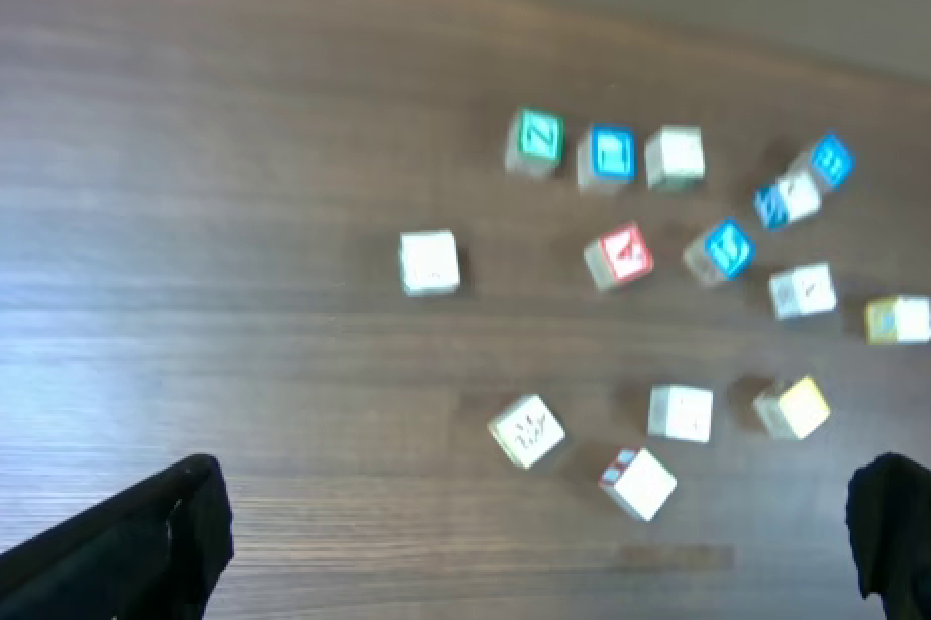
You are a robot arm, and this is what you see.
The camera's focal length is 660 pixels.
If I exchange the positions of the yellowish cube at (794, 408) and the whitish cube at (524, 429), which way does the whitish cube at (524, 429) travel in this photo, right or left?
right
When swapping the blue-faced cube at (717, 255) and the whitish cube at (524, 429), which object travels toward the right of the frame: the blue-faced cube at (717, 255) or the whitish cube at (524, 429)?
the whitish cube
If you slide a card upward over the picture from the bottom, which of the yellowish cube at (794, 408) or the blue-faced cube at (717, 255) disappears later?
the blue-faced cube
